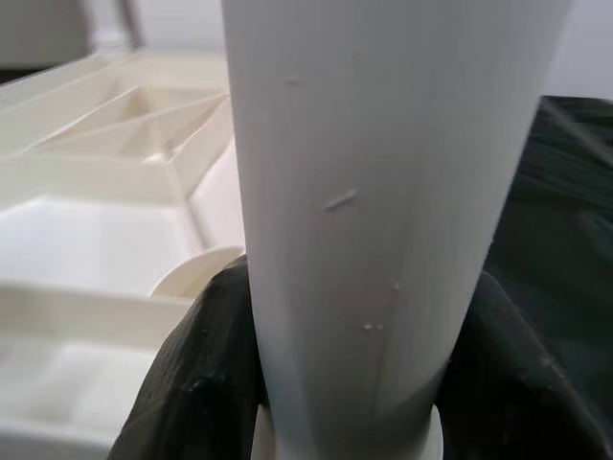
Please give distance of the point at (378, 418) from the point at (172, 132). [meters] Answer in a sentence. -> The point at (172, 132) lies at a distance from the point at (378, 418) of about 0.30 meters.
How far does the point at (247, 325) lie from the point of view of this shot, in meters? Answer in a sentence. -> Measured from the camera, the point at (247, 325) is 0.06 meters away.
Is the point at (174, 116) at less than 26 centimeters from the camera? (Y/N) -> N
